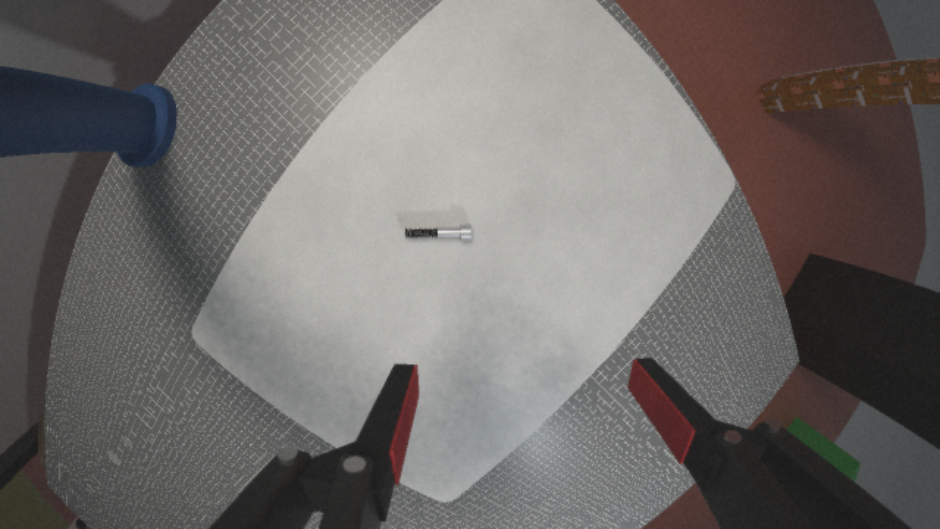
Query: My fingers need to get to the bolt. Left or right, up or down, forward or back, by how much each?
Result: left 4.4 cm, up 1.7 cm, forward 21.2 cm
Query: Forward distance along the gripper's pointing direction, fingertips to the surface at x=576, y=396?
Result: around 24.5 cm
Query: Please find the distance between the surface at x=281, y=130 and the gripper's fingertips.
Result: around 30.6 cm
